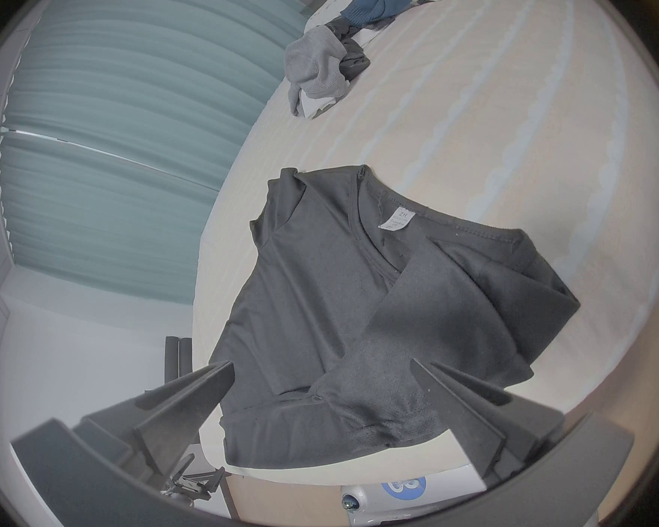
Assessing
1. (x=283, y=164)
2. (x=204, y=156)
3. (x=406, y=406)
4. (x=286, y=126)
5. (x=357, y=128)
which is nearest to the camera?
(x=406, y=406)

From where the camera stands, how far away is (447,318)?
0.12 m

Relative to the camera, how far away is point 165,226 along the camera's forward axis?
4.562ft

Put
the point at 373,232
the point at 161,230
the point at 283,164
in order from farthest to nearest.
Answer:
the point at 161,230
the point at 283,164
the point at 373,232

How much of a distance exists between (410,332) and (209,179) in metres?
1.72

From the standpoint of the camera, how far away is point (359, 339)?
6.45 inches

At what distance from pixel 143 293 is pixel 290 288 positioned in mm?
2632

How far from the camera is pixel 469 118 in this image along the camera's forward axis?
5.41 inches

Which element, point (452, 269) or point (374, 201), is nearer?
point (452, 269)

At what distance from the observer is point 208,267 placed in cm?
80.3

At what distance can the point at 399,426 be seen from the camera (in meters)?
0.11

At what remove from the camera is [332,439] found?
0.499 feet

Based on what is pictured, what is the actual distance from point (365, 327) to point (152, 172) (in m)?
1.82

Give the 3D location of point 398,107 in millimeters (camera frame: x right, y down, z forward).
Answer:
(92, -201, 204)

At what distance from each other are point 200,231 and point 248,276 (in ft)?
5.26

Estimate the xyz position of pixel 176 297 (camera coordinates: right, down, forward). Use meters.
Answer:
(-1.936, 0.421, 1.997)

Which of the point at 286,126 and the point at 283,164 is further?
the point at 286,126

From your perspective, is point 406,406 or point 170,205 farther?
point 170,205

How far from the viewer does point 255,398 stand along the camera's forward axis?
27.3 cm

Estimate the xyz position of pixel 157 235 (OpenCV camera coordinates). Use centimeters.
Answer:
(-160.4, -27.4, 140.7)

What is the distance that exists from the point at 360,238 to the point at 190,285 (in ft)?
8.13

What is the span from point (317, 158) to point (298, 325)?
0.886ft

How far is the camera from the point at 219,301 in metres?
0.55
